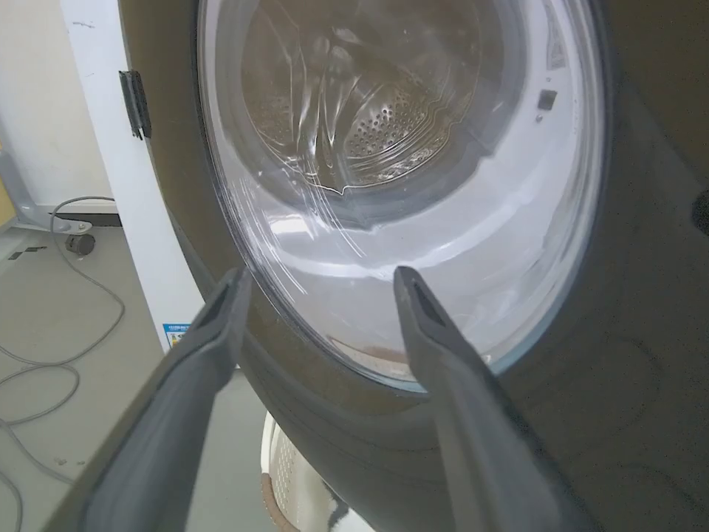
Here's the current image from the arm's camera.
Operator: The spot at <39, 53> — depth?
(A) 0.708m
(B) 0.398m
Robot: (A) 0.708m
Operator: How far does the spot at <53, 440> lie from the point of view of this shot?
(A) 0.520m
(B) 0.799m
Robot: (A) 0.520m
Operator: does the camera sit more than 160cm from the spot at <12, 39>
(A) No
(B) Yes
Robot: (A) No
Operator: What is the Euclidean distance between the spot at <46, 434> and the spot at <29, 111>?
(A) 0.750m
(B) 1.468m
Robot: (A) 0.750m
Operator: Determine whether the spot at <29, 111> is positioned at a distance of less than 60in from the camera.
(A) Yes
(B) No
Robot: (A) Yes
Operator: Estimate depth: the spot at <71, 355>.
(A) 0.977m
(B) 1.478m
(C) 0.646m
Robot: (C) 0.646m
